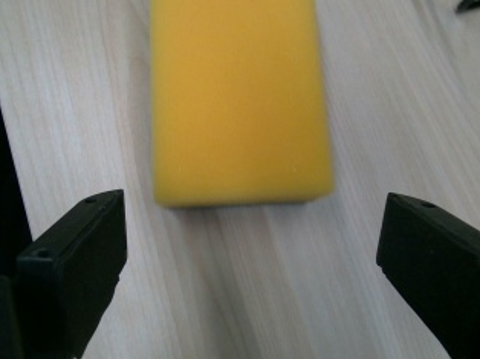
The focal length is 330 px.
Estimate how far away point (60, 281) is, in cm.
6.2
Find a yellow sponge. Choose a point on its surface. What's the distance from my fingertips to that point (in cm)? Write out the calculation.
Where the fingertips would meet: pixel (245, 208), depth ≈ 11.2 cm
Yellow sponge: pixel (240, 148), depth ≈ 12.9 cm
Ahead = object depth − fingertip depth = 12.9 − 11.2 = 1.7 cm
Right of the fingertips ≈ 0.0 cm
Down from the fingertips ≈ -2.2 cm
Straight-line distance = √(ahead² + right² + down²) = √(1.7² + 0.0² + (-2.2)²) = 2.8 cm
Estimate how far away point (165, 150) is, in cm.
12.9
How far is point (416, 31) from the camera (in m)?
0.174
